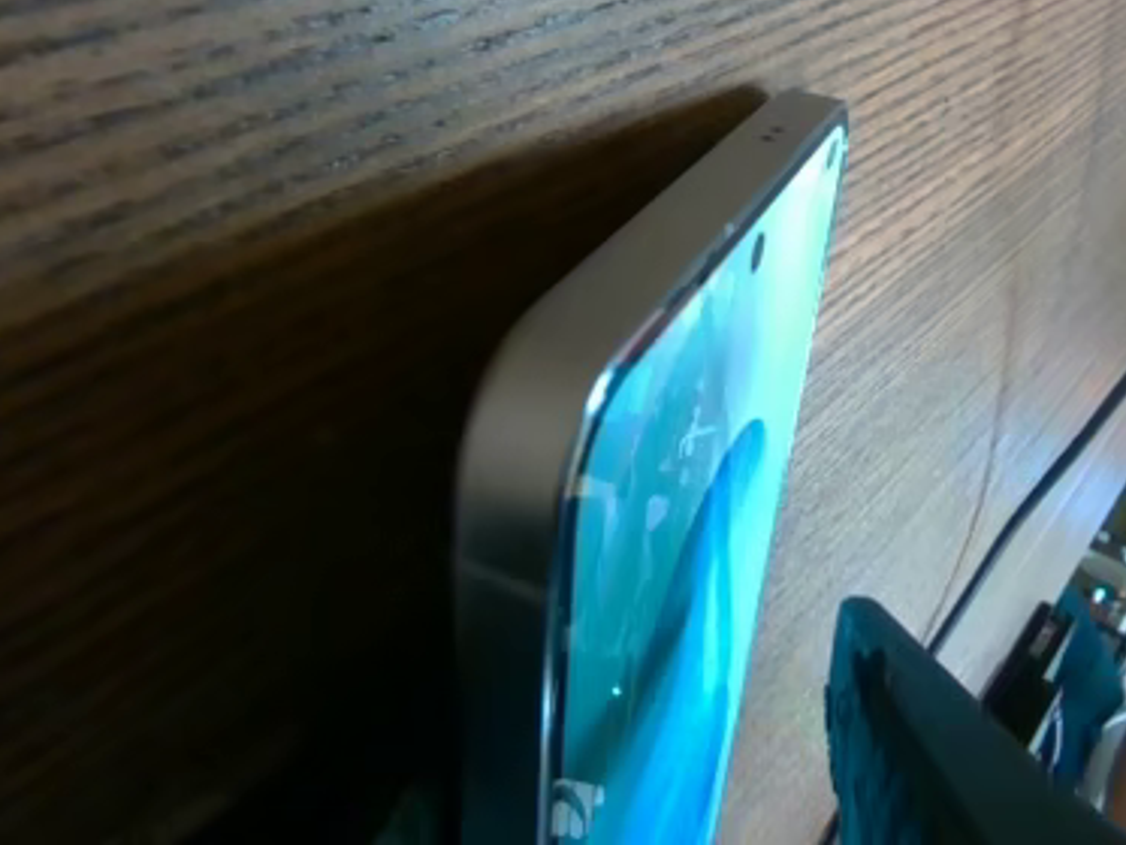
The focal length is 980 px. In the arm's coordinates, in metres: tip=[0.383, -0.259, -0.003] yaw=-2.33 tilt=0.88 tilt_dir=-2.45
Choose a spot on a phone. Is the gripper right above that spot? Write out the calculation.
Phone: pixel (632, 427)
Spot straight below the gripper: (647, 649)
Error right in the picture ≈ -0.012 m
Error up in the picture ≈ 0.041 m
Picture right, in the arm's axes = (cos(yaw), sin(yaw)) = (cos(-2.33), sin(-2.33)) = (-0.688, -0.725)
Picture up, in the arm's axes = (-sin(yaw), cos(yaw)) = (0.725, -0.688)
Move = error right × picture right + error up × picture up = -0.012 × (-0.688, -0.725) + 0.041 × (0.725, -0.688) = (0.038, -0.020) m
Goal = tip + move = (0.383, -0.259) + (0.038, -0.020) = (0.421, -0.279) m
Length of the move = √(0.038² + (-0.020)²) = 0.043 m
Lined up (within 0.02 m)? 0.043 ≥ 0.02, so no
